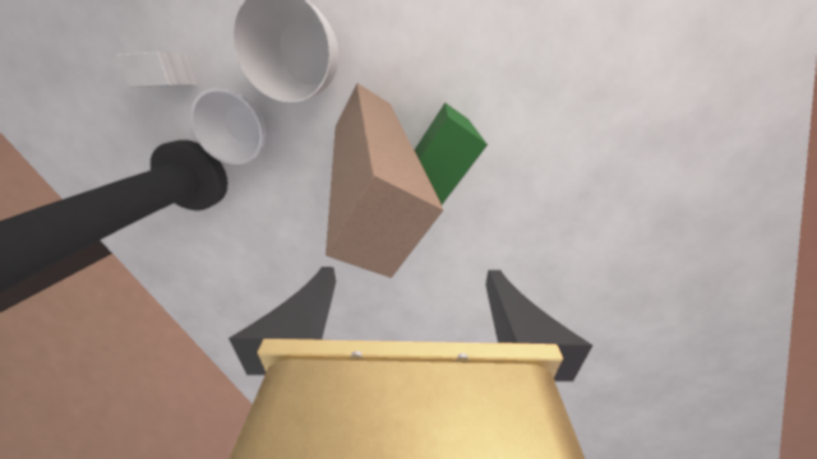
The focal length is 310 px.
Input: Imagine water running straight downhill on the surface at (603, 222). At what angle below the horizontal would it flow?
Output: approx. 0°
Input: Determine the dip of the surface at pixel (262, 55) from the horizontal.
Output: approx. 74°
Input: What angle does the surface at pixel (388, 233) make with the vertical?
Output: approx. 72°
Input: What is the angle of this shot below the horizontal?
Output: approx. 64°
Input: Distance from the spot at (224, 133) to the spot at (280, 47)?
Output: approx. 12.3 cm
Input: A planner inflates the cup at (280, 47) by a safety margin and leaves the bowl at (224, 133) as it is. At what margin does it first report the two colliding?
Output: approx. 3.5 cm
